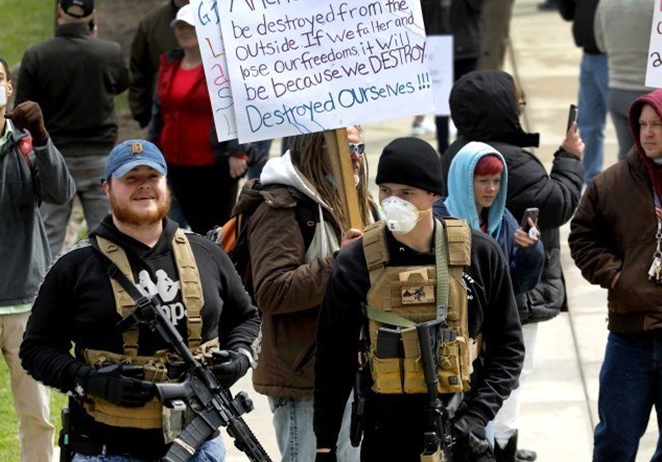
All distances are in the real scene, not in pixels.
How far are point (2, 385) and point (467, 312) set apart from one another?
311 inches

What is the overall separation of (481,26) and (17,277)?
12.9 meters

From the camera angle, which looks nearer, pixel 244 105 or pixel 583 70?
pixel 244 105

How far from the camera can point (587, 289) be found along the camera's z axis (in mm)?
20395

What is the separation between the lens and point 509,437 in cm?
1438

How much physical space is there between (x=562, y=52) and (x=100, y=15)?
5.06 m

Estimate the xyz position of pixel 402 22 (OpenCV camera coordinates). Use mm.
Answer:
(286, -833, 12354)

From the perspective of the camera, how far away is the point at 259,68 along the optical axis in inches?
480

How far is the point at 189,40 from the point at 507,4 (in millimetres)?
10827

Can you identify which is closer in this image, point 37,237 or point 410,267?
point 410,267

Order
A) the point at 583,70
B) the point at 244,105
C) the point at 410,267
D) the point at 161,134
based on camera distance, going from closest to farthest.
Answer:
the point at 410,267 < the point at 244,105 < the point at 161,134 < the point at 583,70

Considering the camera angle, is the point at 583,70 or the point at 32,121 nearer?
the point at 32,121

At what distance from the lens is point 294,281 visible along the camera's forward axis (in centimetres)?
1129

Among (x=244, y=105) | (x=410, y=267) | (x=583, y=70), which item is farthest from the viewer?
(x=583, y=70)

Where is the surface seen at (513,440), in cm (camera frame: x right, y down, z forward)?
(85, 98, 1450)

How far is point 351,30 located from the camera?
40.6ft

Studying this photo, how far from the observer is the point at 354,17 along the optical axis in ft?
40.8

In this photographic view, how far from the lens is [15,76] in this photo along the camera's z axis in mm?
30154

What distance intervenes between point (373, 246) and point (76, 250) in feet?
3.22

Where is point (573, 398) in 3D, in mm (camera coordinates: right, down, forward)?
(1321, 912, 16829)

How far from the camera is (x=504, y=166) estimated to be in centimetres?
1258

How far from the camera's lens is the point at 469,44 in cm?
2532

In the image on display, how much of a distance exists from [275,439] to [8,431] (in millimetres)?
1438
